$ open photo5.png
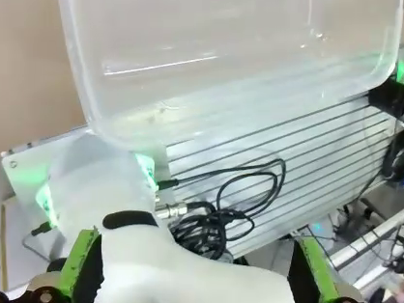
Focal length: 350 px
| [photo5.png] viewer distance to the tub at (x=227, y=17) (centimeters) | 35 |
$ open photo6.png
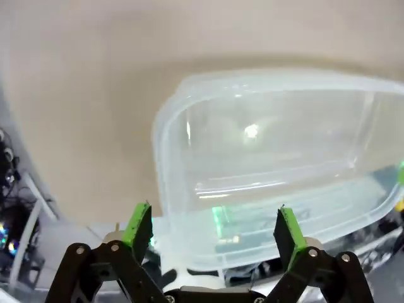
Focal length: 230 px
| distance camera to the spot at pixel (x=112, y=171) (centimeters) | 27 |
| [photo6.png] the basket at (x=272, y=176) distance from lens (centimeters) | 31 |
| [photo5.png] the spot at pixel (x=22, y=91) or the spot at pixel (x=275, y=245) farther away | spot at pixel (x=275, y=245) |
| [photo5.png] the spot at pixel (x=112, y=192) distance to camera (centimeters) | 41 |
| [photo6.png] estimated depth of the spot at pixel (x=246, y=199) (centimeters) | 33 |
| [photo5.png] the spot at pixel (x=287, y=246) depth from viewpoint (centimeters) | 85 |
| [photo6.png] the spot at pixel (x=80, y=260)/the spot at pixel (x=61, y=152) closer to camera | spot at pixel (x=80, y=260) |
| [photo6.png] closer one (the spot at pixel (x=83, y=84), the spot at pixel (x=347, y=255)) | spot at pixel (x=347, y=255) |
